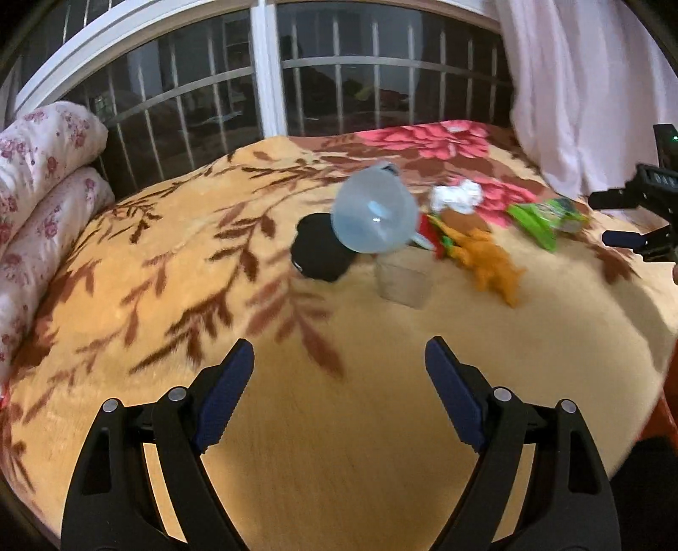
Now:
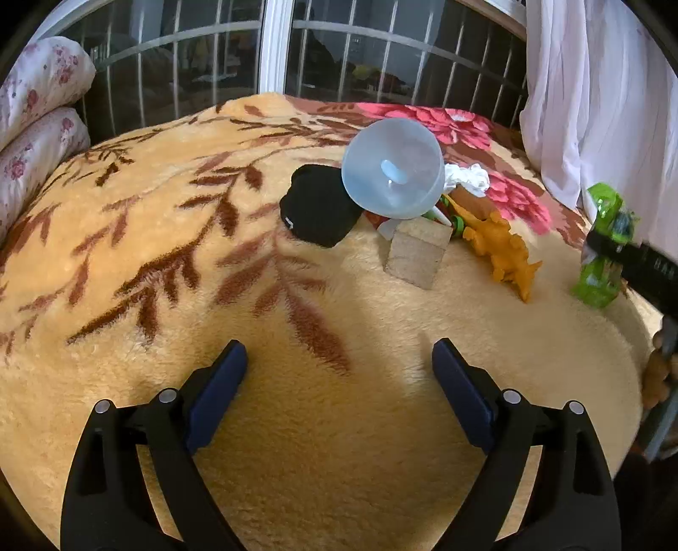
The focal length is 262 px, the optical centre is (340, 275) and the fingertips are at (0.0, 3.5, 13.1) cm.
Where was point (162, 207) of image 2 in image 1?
[194, 260]
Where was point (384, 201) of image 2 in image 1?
[367, 241]
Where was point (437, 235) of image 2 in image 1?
[418, 262]
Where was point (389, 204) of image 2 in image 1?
[370, 243]
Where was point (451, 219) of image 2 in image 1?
[440, 240]
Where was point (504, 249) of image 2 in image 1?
[487, 261]
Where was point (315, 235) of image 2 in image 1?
[320, 273]
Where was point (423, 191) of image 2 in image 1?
[393, 230]
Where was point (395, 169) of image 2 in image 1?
[382, 207]
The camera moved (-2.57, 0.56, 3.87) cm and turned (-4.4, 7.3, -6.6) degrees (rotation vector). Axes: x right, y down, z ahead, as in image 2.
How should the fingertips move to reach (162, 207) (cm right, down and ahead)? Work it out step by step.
Match in image 1: (194, 260)
Lens distortion: too large to triangulate
Estimated depth ≈ 18.0 cm
Right of the camera ≈ -15.2 cm
Down from the camera ≈ -5.9 cm
Offset = (right, down, depth) - fingertips = (-15.2, -5.9, 18.0) - (0.0, 3.5, 13.1) = (-15.2, -9.4, 4.9) cm
Between the fingers? no
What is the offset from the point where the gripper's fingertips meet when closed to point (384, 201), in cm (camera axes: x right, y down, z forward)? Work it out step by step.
Match in image 1: (367, 241)
Lens distortion: small
Without the rotation = (367, 241) rotated by (4.4, -7.3, 6.6) degrees = (339, 222)
Parallax in x = 339 - 384 = -45 px
Pixels from centre = 339 - 340 = -1 px
Depth = (focal length * move right - pixels from centre * move ahead) / parallax = (262 * (-2.57) - (-1) * 3.87) / (-45) = (-673.34 - (-3.87)) / (-45) = -669.47 / (-45) = 14.9 cm
Right of the camera ≈ 2.6 cm
Down from the camera ≈ -4.4 cm
Offset = (right, down, depth) - fingertips = (2.6, -4.4, 14.9) - (0.0, 3.5, 13.1) = (2.6, -7.9, 1.8) cm
Between the fingers? no
